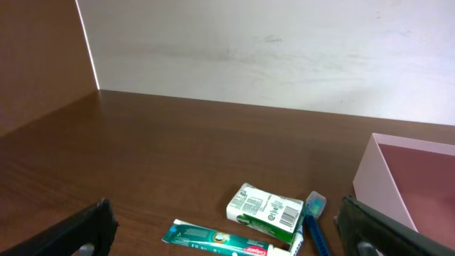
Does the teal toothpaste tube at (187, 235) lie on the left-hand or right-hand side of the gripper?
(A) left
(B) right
A
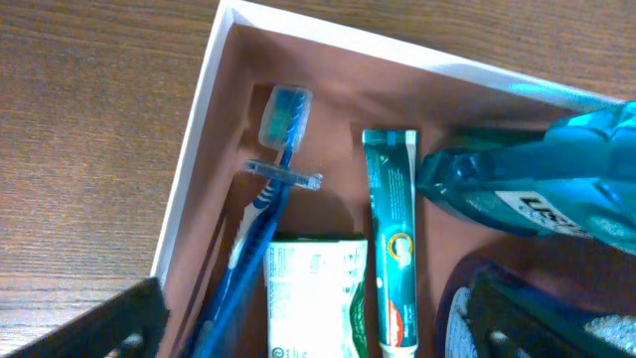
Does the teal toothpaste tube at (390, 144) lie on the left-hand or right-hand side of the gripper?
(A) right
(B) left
A
